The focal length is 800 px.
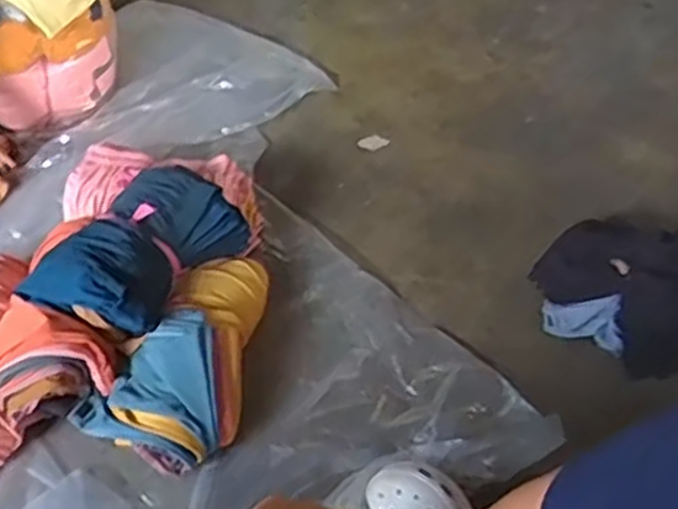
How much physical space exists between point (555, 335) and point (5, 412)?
2.716 ft

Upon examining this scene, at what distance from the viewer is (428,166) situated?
1601 millimetres

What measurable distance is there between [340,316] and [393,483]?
32.4 centimetres

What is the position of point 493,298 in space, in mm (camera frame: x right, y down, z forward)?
(248, 70, 1294)

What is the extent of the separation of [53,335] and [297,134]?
2.090 feet

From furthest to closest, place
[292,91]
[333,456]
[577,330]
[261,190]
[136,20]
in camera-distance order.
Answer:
[136,20] → [292,91] → [261,190] → [577,330] → [333,456]

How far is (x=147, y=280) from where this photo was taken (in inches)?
45.20

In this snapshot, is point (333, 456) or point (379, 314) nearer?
point (333, 456)

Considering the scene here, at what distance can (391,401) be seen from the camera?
1174mm

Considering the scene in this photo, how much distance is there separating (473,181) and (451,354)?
1.632ft

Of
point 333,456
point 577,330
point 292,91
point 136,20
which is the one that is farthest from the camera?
point 136,20

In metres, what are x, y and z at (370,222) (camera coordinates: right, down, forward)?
(0.055, -0.057, 1.409)

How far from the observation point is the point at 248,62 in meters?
1.680

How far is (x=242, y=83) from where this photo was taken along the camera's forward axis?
164.3 cm

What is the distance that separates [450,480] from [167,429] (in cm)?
38.2

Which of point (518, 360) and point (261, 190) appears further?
point (261, 190)

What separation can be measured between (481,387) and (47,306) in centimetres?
63.9

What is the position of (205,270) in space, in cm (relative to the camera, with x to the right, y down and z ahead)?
(-21.0, 2.5, 124.7)

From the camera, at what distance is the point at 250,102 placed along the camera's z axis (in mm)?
1641

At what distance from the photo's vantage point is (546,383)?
4.118ft

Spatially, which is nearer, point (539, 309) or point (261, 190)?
point (539, 309)

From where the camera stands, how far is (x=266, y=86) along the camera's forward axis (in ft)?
5.336

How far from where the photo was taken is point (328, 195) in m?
1.476
